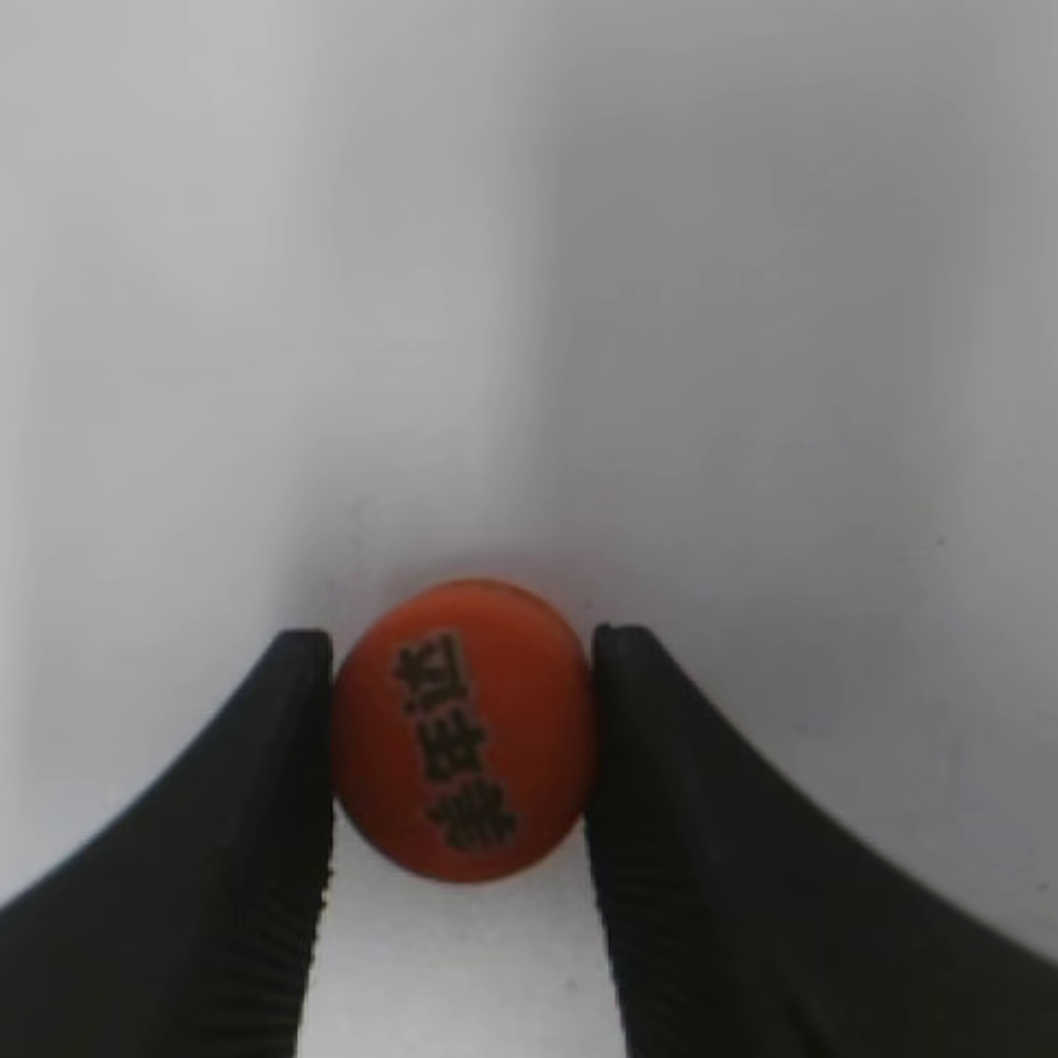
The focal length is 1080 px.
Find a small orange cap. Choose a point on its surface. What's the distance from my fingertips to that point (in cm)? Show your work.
Where the fingertips would meet: at (466, 715), depth ~ 12.1 cm
Small orange cap: at (463, 710), depth ~ 11.0 cm
Ahead = object depth - fingertip depth = 11.0 - 12.1 = -1.1 cm
Right of the fingertips ~ 0.0 cm
Down from the fingertips ~ -0.3 cm
Total distance = sqrt(ahead**2 + right**2 + down**2) = sqrt((-1.1)**2 + 0.0**2 + (-0.3)**2) = 1.1 cm
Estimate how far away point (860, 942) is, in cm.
6.6
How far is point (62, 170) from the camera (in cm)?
13.5
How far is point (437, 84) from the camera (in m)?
0.129
